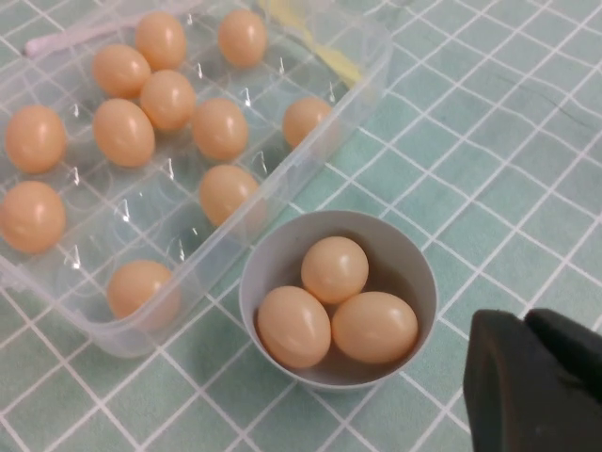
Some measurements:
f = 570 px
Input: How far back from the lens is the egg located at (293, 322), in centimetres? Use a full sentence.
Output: Measured from the camera, the egg located at (293, 322) is 33.3cm away.
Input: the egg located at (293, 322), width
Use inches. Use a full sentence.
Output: Width-wise, the egg located at (293, 322) comes in at 1.7in.
